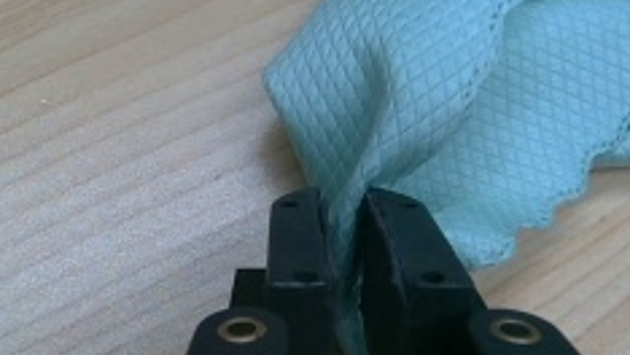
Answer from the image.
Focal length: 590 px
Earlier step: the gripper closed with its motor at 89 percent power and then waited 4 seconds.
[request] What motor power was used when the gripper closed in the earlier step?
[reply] 89 percent
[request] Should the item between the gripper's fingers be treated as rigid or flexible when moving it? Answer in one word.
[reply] Flexible
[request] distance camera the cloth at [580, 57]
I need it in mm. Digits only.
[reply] 119
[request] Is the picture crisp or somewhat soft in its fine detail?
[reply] Somewhat soft
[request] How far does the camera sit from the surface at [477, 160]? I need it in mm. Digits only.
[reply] 106
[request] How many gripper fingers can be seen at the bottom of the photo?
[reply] Two
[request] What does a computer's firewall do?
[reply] Filters network traffic
